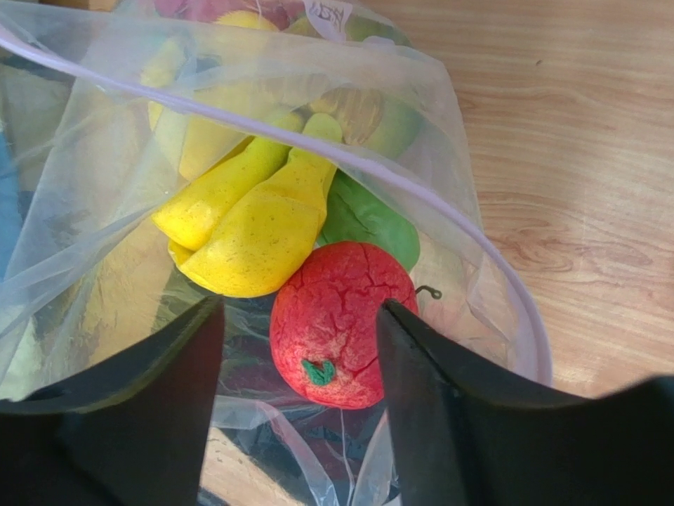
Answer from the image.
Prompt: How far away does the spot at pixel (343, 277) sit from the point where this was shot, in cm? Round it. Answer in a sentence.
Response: It's about 20 cm away.

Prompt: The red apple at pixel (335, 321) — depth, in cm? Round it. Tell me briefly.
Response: Somewhere near 19 cm.

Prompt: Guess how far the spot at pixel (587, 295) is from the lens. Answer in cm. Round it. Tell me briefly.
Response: Roughly 28 cm from the viewpoint.

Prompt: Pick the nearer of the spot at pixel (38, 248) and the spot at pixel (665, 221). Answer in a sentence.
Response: I'd say the spot at pixel (665, 221).

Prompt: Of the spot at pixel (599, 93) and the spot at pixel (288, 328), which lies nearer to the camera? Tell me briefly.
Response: Going with the spot at pixel (288, 328).

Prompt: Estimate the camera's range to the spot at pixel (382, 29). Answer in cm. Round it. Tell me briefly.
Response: Roughly 28 cm from the viewpoint.

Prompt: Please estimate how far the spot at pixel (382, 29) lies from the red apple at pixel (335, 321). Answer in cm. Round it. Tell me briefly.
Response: Looks like 19 cm.

